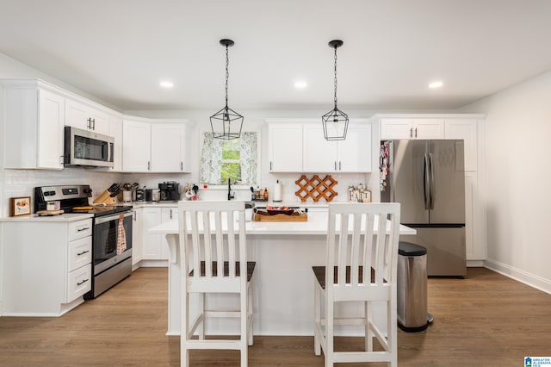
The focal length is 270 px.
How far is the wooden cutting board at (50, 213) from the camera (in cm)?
279.7
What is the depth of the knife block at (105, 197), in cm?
394.9
